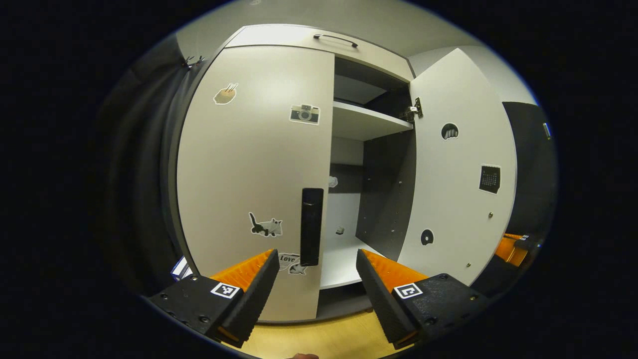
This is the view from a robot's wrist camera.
**Question:** Say the depth of pixel column 362, row 212. Give it in cm. Round it. Just the number.
**Answer:** 58

**Question:** Say the depth of pixel column 233, row 73. Give it in cm. Round it. Just the number.
**Answer:** 18

**Question:** Say the depth of pixel column 378, row 80. Give it in cm. Round it. Just the number.
**Answer:** 32

**Question:** Say the depth of pixel column 291, row 136. Give it in cm. Round it. Just the number.
**Answer:** 23

**Question:** Say the depth of pixel column 320, row 243. Give it in cm. Round it. Just the number.
**Answer:** 22

**Question:** Say the depth of pixel column 229, row 199. Give it in cm. Round it. Just the number.
**Answer:** 21

